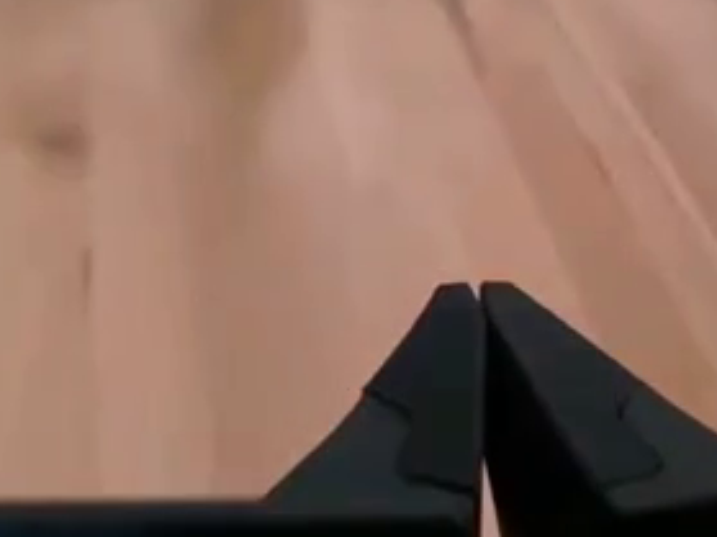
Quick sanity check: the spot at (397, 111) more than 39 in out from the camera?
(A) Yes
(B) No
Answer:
B
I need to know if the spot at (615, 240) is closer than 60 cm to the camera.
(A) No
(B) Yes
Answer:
B
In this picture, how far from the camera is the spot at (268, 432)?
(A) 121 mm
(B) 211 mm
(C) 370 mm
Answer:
C
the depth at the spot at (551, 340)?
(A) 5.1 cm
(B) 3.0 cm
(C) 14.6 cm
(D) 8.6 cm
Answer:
D
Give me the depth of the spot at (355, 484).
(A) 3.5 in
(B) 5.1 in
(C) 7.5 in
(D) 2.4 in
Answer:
D
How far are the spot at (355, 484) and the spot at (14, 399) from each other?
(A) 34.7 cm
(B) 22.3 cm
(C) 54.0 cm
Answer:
A
